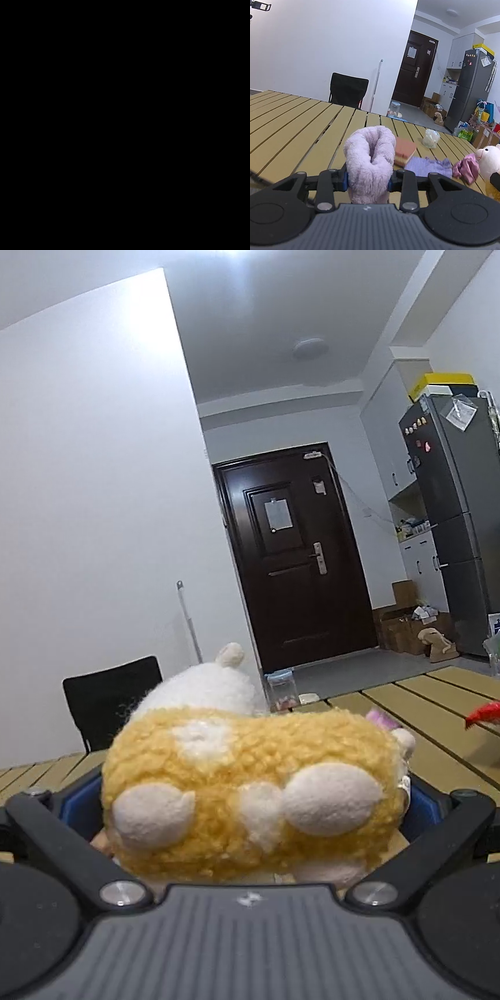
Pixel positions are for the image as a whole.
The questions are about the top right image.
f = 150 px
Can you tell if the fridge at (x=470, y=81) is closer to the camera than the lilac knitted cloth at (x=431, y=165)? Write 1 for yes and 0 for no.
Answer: 0
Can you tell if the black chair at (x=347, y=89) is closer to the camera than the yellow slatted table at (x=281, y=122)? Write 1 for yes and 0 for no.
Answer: 0
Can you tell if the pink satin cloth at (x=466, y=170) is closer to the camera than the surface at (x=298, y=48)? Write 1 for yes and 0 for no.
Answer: 1
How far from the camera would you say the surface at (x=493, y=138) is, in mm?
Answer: 1429mm
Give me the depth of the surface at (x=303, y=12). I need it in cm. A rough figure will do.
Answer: 140cm
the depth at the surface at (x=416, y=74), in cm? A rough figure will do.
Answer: 389cm
